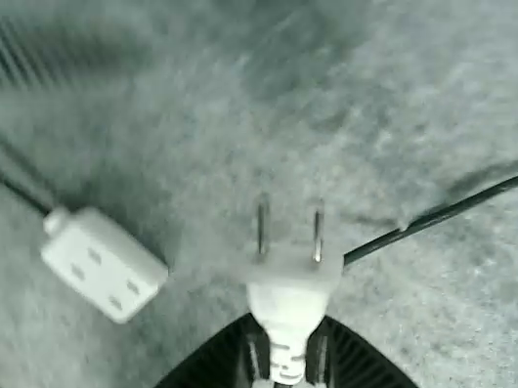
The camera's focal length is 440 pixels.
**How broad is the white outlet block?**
Roughly 3.5 centimetres.

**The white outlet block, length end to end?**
Roughly 6.0 centimetres.

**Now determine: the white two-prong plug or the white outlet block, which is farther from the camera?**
The white outlet block.

